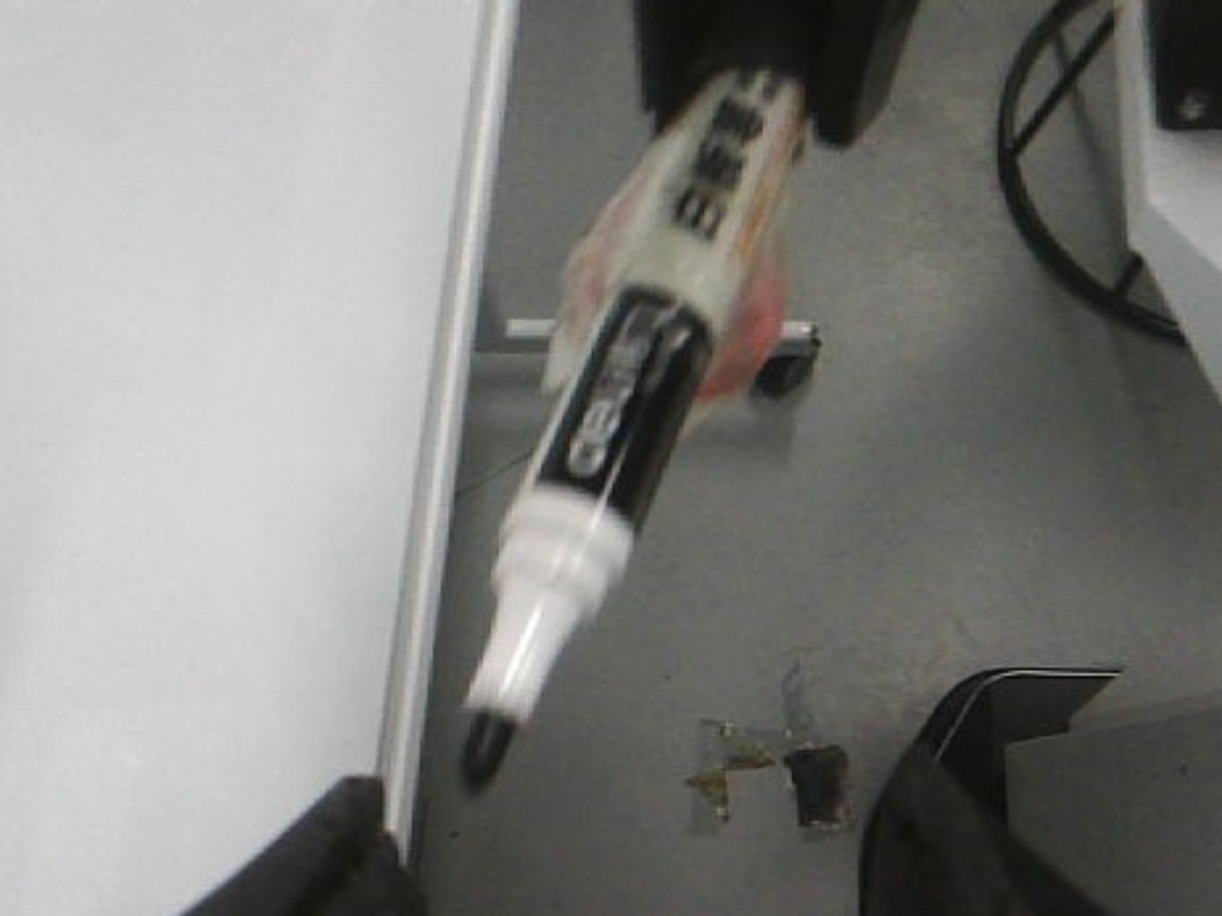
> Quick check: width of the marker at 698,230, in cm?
1.3 cm
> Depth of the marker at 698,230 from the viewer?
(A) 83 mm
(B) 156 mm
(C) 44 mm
B
